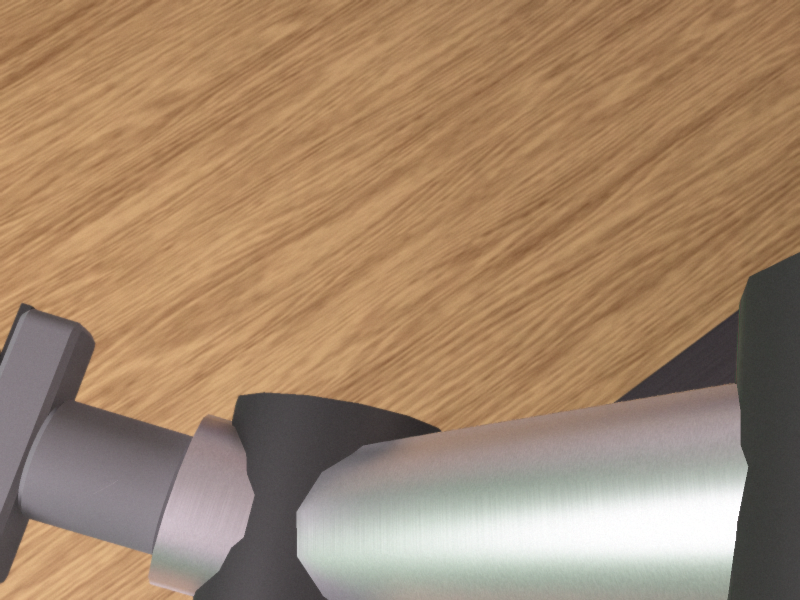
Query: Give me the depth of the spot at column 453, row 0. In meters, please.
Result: 1.8 m
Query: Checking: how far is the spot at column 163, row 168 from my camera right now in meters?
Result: 1.7 m
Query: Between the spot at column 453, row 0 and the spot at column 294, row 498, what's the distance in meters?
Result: 1.6 m
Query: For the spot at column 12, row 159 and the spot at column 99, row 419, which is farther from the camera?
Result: The spot at column 12, row 159
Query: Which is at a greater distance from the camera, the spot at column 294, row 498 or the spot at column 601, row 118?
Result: The spot at column 601, row 118
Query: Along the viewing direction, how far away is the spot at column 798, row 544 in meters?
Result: 0.2 m
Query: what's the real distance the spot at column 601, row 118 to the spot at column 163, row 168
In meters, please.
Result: 0.8 m
